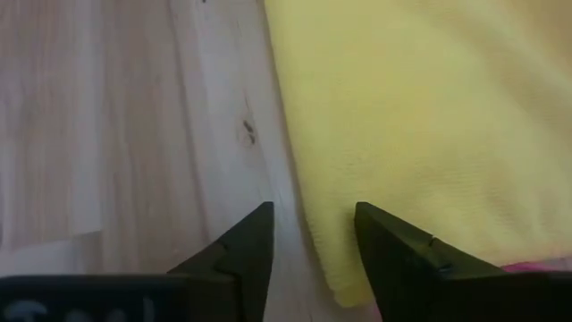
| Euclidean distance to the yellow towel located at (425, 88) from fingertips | 8 centimeters |
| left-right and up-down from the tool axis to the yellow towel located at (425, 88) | 5 centimeters to the right, then 4 centimeters up |
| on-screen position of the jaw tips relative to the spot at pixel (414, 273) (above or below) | above |
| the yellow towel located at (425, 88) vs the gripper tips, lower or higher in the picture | higher |
